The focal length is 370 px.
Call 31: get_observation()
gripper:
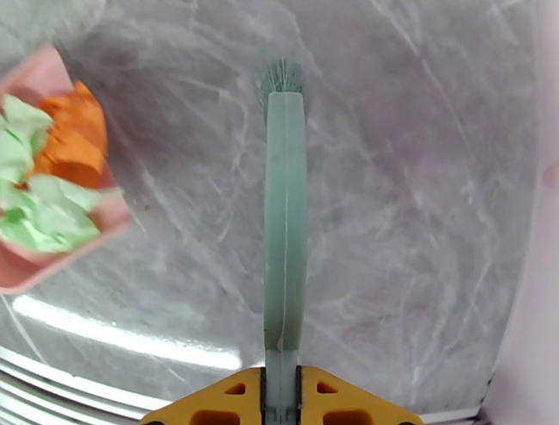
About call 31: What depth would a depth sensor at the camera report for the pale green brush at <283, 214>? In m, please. 0.079 m.
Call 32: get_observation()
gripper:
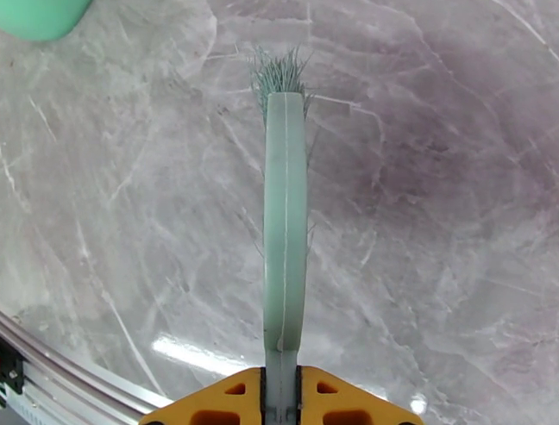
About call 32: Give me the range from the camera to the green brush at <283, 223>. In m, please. 0.077 m.
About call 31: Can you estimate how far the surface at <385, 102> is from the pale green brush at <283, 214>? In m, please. 0.294 m.
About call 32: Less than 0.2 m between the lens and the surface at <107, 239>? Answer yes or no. No.
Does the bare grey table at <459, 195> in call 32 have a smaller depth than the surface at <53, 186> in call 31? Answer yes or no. No.
